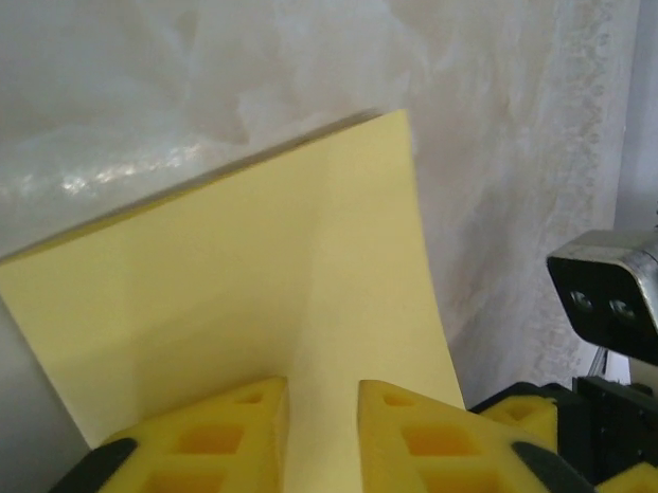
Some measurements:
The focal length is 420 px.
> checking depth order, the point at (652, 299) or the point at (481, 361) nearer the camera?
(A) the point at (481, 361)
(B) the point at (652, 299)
B
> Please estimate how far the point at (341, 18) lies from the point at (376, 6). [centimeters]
1.6 cm
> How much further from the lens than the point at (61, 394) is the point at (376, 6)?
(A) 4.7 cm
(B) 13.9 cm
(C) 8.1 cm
A
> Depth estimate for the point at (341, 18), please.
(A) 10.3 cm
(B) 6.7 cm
A
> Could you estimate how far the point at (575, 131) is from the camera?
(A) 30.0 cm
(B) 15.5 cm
A
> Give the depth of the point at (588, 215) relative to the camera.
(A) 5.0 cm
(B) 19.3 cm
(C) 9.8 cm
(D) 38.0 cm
D
